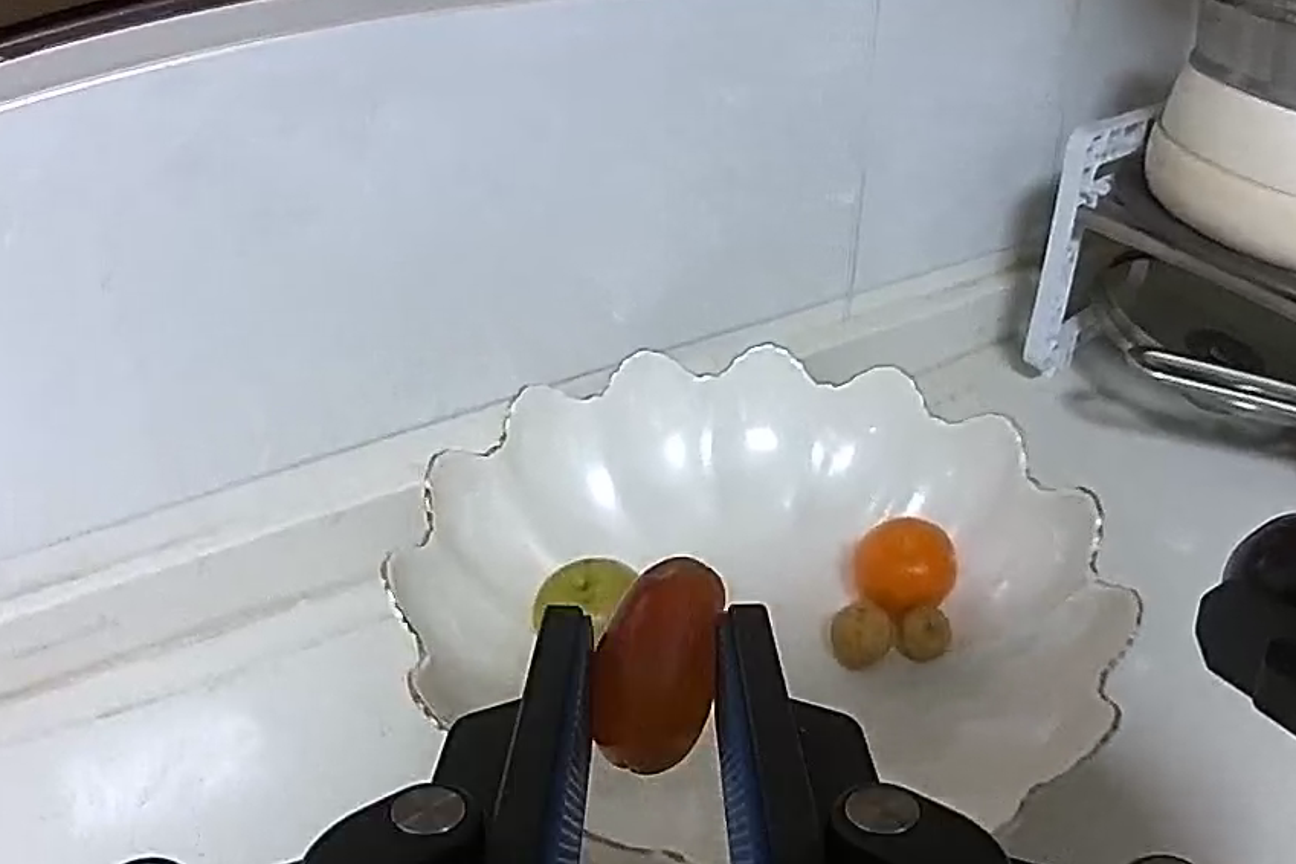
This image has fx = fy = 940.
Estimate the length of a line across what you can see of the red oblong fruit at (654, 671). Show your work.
True size ≈ 2.9 cm
Opposite edges: (643, 775), (666, 561)
Size in pixels = sqrt((666 - 643)^2 + (775 - 561)^2) = 215 px
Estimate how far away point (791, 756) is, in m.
0.089
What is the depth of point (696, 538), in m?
0.441
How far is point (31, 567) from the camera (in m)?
0.341
